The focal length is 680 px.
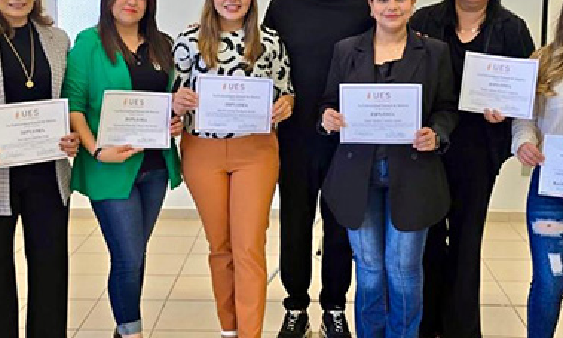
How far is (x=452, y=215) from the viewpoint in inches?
104

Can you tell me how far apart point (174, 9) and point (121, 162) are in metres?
2.28

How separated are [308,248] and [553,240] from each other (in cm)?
99

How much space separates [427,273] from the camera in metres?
2.80

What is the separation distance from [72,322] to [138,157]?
1219 millimetres

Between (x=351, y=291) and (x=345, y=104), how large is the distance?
59.5 inches

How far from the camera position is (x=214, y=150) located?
241 centimetres

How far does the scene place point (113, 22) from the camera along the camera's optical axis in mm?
2306

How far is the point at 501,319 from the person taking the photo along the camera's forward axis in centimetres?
321

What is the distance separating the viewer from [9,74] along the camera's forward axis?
2.20m

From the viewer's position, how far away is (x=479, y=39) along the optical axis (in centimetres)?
247

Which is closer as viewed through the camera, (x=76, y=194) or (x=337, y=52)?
(x=337, y=52)

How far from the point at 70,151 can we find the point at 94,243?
2.26 meters

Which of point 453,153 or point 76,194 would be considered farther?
point 76,194

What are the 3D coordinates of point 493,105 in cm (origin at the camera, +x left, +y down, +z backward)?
(-72, -21, -227)

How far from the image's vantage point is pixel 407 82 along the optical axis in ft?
7.50

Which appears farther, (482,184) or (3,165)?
(482,184)

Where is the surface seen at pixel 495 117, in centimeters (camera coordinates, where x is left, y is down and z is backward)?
(-73, -18, -230)

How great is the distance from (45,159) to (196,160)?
0.51m

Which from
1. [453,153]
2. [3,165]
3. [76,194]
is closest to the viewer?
[3,165]

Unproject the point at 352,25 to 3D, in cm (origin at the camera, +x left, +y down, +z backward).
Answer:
(-27, -55, -257)

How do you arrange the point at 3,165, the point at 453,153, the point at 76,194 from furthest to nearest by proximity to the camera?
1. the point at 76,194
2. the point at 453,153
3. the point at 3,165

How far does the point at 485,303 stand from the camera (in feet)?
11.2
